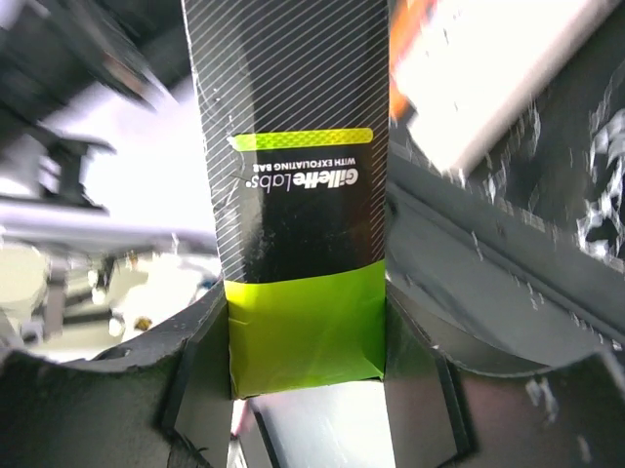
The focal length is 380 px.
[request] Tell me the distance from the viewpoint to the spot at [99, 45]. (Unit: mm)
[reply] roughly 210 millimeters
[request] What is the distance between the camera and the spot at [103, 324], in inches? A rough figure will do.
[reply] roughly 47 inches
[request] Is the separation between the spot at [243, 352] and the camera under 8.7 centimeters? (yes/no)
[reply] no
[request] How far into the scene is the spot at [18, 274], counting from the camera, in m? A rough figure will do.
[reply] roughly 0.65 meters
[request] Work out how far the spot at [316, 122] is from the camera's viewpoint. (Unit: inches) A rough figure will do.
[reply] roughly 4 inches
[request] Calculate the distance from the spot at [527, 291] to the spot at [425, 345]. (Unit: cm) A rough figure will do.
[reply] roughly 24 centimeters
